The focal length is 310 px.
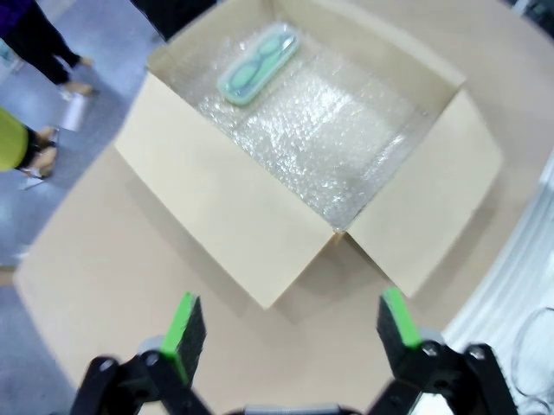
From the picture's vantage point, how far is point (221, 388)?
0.389 metres

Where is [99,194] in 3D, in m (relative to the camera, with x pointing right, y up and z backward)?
(-0.302, 0.030, -0.478)

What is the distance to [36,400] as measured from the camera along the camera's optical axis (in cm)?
130.5

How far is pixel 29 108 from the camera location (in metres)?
1.781

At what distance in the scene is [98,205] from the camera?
47.4 centimetres

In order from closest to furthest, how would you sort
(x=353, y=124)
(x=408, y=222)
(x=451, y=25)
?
(x=408, y=222) < (x=353, y=124) < (x=451, y=25)

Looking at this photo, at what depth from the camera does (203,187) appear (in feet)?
1.225

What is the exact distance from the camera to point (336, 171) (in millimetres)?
426

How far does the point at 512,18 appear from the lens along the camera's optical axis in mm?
465

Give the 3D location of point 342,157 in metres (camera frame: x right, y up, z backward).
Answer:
(0.092, 0.076, -0.429)

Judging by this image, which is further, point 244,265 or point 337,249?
point 337,249

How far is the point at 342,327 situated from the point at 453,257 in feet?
0.603

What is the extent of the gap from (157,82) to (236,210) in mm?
220

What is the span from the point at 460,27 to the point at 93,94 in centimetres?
198.4

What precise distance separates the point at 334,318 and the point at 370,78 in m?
0.365

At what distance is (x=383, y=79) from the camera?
44.0 centimetres

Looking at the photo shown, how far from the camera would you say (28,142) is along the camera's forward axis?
142.7 centimetres

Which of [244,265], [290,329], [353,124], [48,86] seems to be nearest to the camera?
[244,265]

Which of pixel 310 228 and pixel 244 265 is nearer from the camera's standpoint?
pixel 310 228

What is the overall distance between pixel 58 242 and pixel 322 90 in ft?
1.721

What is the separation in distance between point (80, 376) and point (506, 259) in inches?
28.53

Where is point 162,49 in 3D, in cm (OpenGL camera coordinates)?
(-16.7, 23.7, -39.3)
